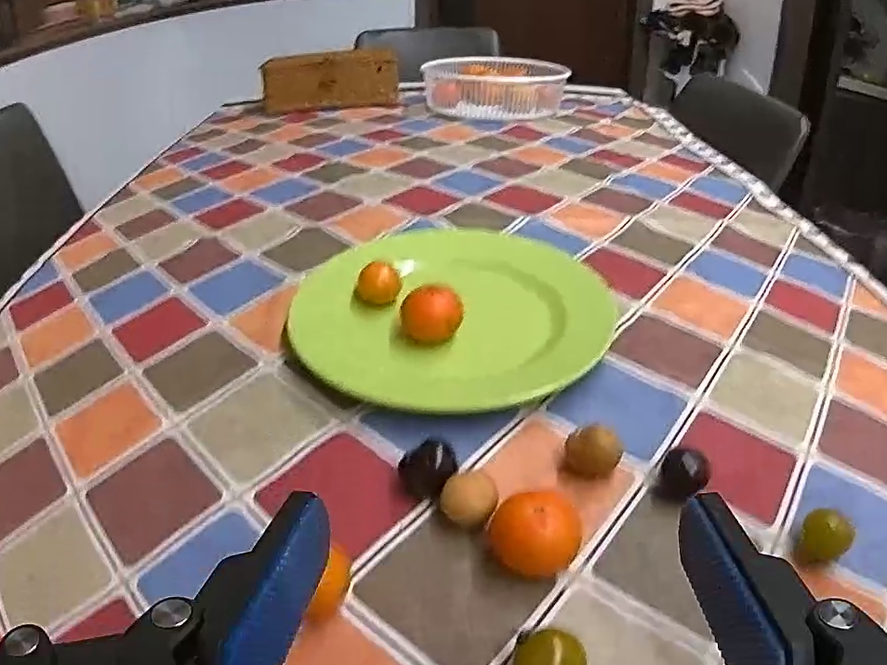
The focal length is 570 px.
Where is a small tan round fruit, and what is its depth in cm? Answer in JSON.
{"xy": [466, 500], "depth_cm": 24.7}
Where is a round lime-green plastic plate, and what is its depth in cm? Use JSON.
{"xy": [538, 316], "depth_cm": 39.6}
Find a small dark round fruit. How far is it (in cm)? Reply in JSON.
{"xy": [430, 463], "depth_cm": 26.2}
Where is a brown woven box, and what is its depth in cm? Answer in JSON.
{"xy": [342, 76], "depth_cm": 91.0}
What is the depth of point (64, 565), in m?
0.210
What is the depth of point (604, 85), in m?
2.386
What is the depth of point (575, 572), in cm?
24.1
